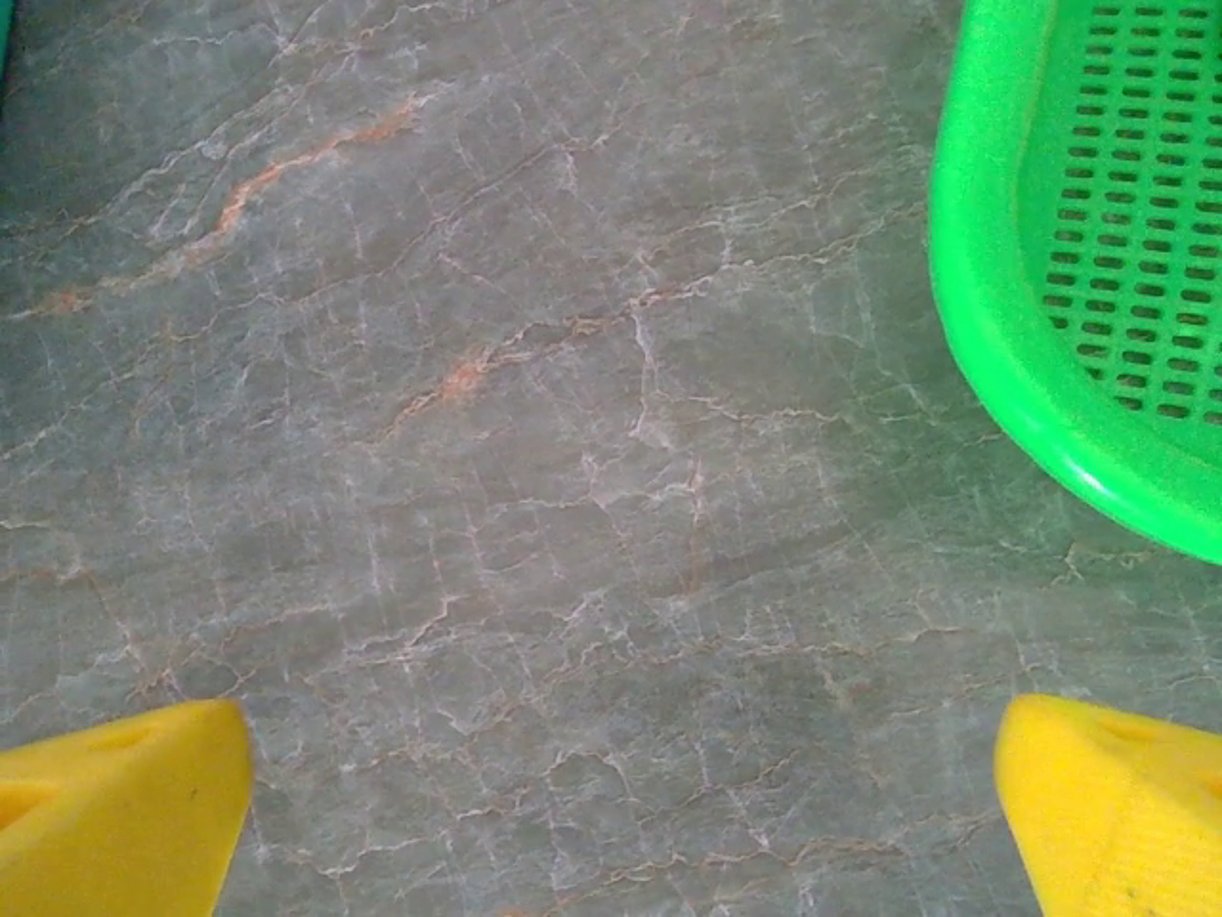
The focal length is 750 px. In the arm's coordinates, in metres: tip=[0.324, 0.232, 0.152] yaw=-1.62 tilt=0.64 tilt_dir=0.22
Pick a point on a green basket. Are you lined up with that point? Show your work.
Green basket: at (1075, 234)
Spot straight below the gripper: (709, 640)
Error right in the image: about 0.110 m
Error up in the image: about 0.119 m
Image right, in the arm's axes = (cos(yaw), sin(yaw)) = (cos(-1.62), sin(-1.62)) = (-0.049, -0.999)
Image up, in the arm's axes = (-sin(yaw), cos(yaw)) = (0.999, -0.049)
Move = error right * image right + error up * image up = 0.110 * (-0.049, -0.999) + 0.119 * (0.999, -0.049) = (0.113, -0.116) m
New position = tip + move = (0.324, 0.232) + (0.113, -0.116) = (0.437, 0.116) m
Length of the move = sqrt(0.113^2 + (-0.116)^2) = 0.162 m
Lined up (within 0.02 m)? 0.162 >= 0.02, so no
